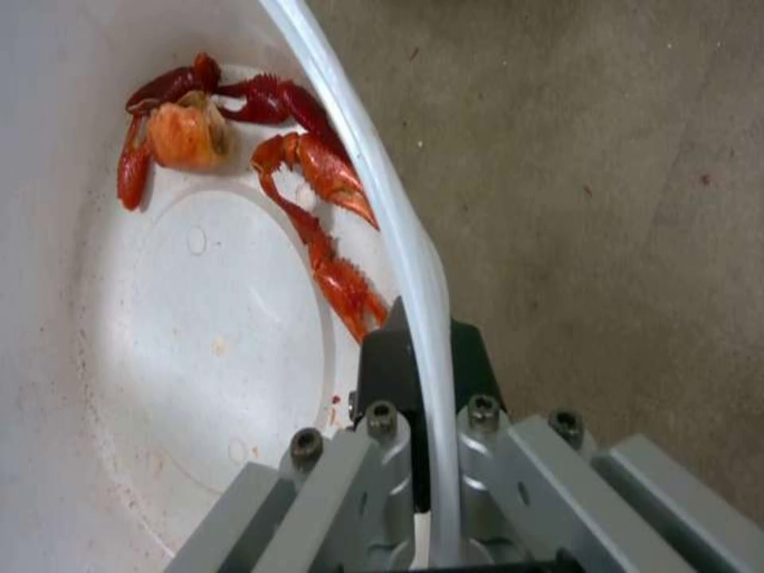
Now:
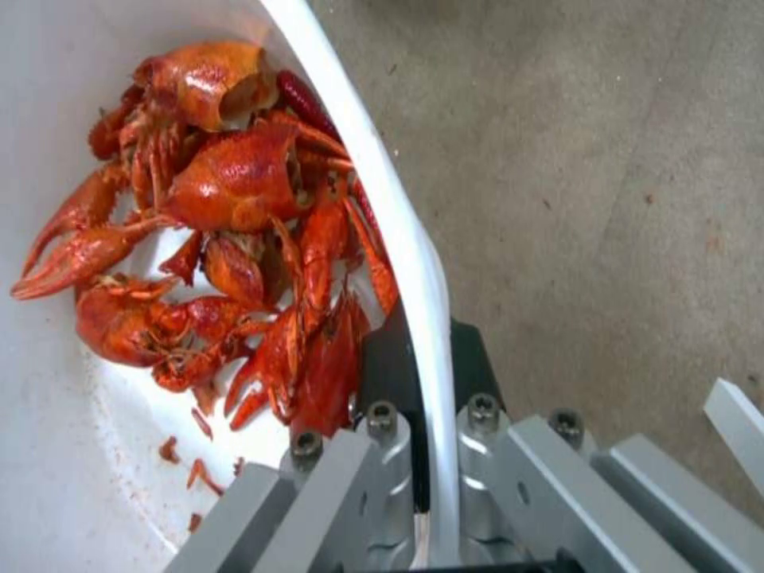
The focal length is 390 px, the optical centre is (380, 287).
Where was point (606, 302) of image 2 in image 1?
[657, 295]
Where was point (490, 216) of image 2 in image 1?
[525, 206]
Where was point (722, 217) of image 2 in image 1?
out of view
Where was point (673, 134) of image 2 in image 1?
[734, 106]
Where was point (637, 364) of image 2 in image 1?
[693, 361]
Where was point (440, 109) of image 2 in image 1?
[467, 94]
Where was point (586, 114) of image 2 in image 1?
[631, 90]
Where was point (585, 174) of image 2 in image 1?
[631, 156]
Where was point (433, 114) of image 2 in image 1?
[460, 99]
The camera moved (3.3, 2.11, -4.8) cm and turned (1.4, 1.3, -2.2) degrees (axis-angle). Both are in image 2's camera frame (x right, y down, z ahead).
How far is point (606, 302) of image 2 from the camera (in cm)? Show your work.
Same point in image 1: (657, 295)
Lens distortion: small
With the camera's turn undone = (657, 295) rotated by (-1.4, -1.3, 2.2) degrees = (644, 315)
Shift in x = 644 − 606 = 38 px
Pixels from centre = 644 − 380 = 264 px
Depth = (focal length × move right − pixels from centre × move ahead) / shift = (390 × 3.3 − 264 × (-4.8)) / 38 = (1287 − (-1267.2)) / 38 = 2554.2 / 38 = 67.2 cm
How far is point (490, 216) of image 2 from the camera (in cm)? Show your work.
Same point in image 1: (525, 206)
Lens distortion: small, but non-square pixels can throw off triangulation
Depth ≈ 73.5 cm
